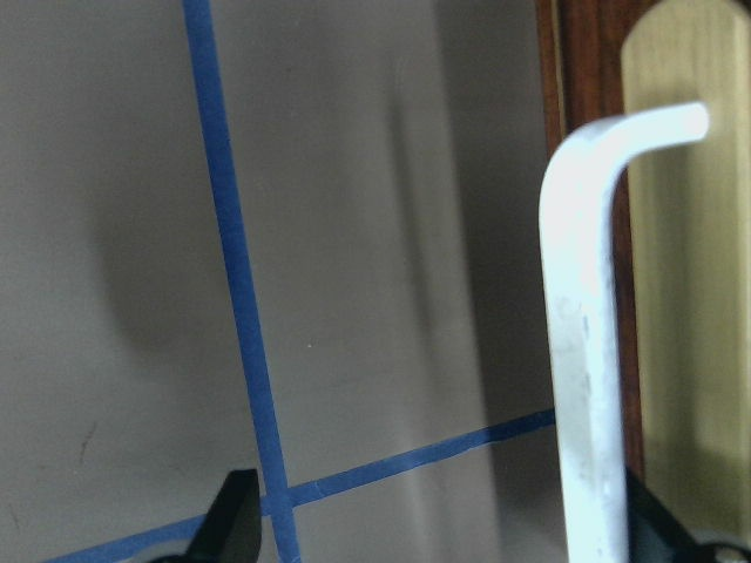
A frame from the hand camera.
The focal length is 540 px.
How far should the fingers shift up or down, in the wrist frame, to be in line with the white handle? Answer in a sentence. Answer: In the end effector frame, the vertical misalignment between the approach axis and the white handle is 8.7 centimetres up.
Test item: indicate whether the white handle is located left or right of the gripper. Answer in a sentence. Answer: The lateral correction needed for the white handle is to the right.
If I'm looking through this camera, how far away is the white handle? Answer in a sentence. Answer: The distance between the lens and the white handle is 12.1 centimetres.
